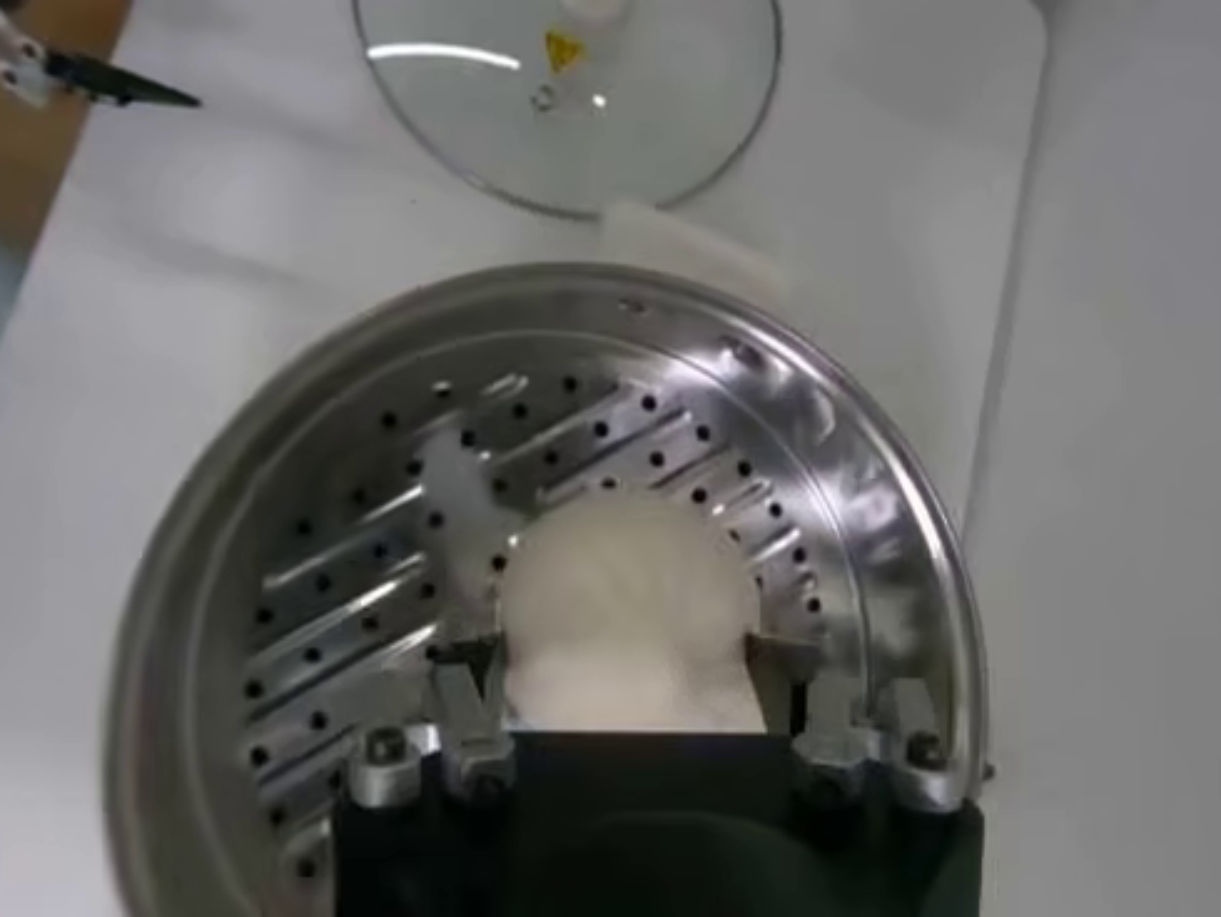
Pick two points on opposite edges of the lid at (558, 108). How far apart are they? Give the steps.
Real span ≈ 25.1 cm
Opposite edges: (394, 108), (766, 108)
Span in pixels = 766 - 394 = 372 px
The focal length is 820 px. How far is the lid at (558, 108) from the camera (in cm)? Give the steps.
Distance from the camera = focal length × real span / span in pixels = 820 × 25.1 / 372 = 55.3 cm
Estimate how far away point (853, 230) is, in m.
0.575
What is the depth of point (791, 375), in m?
0.314
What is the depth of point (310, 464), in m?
0.324
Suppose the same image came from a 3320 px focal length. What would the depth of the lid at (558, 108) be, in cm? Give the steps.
Distance from the camera = focal length × real span / span in pixels = 3320 × 25.1 / 372 = 224.0 cm
